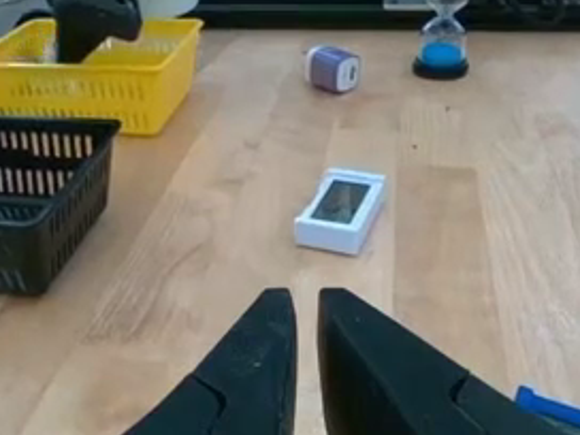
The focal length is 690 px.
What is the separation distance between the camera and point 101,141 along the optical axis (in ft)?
1.21

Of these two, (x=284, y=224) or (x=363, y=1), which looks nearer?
(x=284, y=224)

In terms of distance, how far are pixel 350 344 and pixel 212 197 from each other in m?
0.34

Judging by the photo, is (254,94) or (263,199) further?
(254,94)

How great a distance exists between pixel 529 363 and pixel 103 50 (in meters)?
0.41

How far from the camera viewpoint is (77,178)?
1.128 ft

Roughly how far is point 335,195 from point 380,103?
0.540 feet

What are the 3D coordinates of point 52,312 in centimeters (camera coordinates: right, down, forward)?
(-11.6, 4.6, 32.9)

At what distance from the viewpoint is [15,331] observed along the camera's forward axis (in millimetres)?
317

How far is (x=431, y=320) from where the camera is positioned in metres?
0.32

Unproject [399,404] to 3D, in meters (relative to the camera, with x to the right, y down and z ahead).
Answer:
(0.011, 0.018, 0.070)

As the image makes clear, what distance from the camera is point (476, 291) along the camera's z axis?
1.112 feet

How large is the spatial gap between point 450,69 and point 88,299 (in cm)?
36.1

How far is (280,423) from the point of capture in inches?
2.60

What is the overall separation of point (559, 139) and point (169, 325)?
0.976 feet

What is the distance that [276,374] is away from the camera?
0.08m

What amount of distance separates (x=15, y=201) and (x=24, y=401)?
0.17 m

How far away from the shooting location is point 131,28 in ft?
1.40

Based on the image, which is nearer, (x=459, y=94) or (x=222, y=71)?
(x=459, y=94)

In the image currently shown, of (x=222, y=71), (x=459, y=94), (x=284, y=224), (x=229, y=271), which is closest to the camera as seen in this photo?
(x=229, y=271)

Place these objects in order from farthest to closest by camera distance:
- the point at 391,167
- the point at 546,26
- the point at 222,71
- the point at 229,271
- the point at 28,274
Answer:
the point at 546,26 > the point at 222,71 > the point at 391,167 > the point at 229,271 > the point at 28,274

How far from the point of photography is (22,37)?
53.8 centimetres

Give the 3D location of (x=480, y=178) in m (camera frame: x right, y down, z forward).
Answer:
(0.115, -0.025, 0.432)
